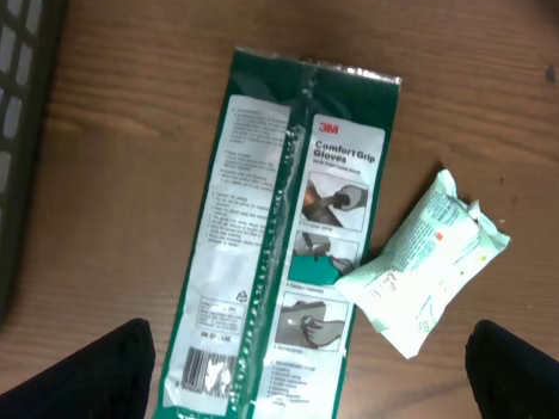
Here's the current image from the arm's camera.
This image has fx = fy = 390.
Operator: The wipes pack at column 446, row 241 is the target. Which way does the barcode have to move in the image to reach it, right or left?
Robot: Right.
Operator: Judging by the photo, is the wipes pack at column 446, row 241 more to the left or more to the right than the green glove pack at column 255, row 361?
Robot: Right.
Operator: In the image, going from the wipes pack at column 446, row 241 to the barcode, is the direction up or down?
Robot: Down.
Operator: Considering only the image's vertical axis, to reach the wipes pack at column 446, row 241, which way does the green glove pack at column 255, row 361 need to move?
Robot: Up.
